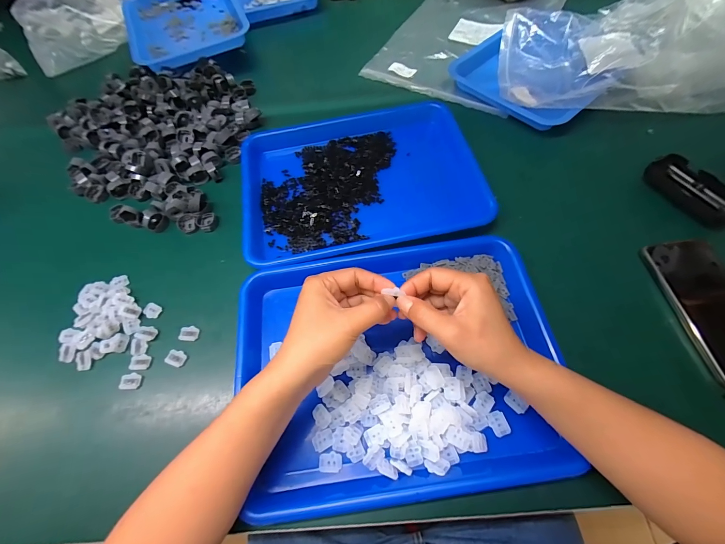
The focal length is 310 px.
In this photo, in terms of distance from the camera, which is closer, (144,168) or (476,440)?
(476,440)

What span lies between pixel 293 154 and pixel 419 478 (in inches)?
18.19

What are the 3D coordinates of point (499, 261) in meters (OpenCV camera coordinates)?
(0.166, -0.013, 0.378)

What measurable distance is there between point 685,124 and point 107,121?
90.0 cm

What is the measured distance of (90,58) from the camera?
64.9 centimetres

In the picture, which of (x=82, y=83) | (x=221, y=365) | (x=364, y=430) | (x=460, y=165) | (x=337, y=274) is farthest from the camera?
(x=82, y=83)

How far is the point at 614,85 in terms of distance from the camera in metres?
0.467

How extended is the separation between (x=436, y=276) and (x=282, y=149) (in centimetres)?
36.3

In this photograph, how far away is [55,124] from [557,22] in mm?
873

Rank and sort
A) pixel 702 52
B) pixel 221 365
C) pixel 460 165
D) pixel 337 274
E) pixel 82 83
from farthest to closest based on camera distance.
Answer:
pixel 82 83 > pixel 702 52 > pixel 460 165 > pixel 221 365 > pixel 337 274

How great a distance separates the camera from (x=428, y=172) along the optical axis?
45.5cm

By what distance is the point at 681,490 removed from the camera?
0.225 metres

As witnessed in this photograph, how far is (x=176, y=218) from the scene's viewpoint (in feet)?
1.457

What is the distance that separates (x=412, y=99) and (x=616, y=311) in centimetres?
50.4

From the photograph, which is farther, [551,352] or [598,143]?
[598,143]

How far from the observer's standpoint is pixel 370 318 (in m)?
0.243

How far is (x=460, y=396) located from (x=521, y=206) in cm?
48.3

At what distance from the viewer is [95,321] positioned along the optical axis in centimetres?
37.4

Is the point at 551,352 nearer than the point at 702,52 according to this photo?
Yes

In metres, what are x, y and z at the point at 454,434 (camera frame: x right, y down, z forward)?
(0.087, 0.153, 0.293)

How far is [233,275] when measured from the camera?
0.401 meters

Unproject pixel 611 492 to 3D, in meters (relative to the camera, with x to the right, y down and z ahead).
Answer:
(0.205, 0.182, 0.256)

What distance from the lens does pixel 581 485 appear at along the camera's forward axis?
0.267 meters
